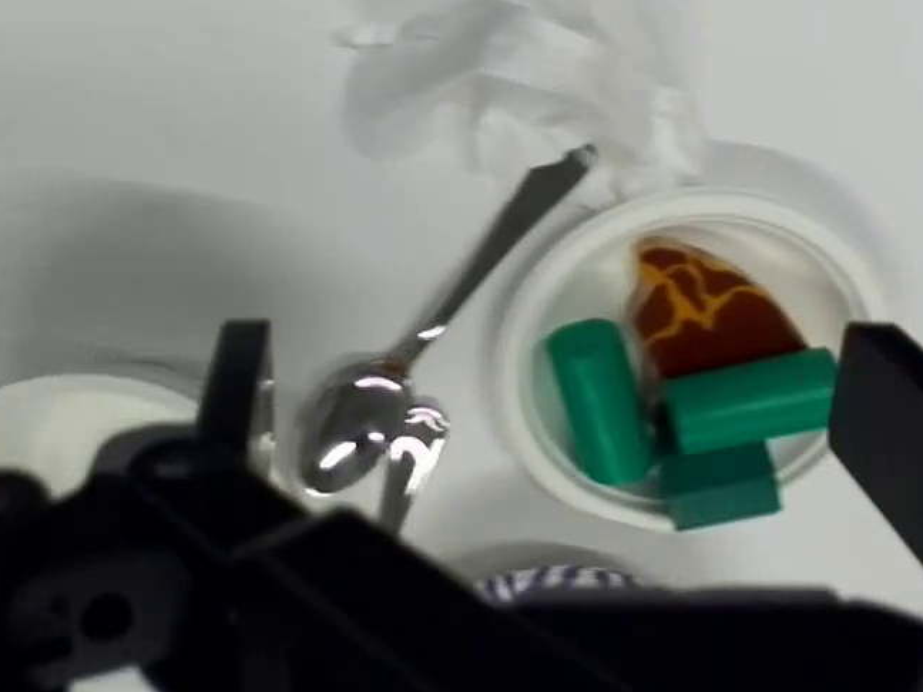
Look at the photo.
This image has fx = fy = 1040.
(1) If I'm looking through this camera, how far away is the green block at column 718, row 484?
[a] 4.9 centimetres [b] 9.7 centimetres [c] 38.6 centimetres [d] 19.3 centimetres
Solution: c
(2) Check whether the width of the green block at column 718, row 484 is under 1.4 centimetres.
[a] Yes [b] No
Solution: b
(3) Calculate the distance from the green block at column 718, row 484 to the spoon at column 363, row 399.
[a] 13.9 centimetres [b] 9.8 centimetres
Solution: a
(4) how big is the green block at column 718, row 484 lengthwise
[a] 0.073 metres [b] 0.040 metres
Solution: b
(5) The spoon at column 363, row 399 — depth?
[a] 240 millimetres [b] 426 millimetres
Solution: b
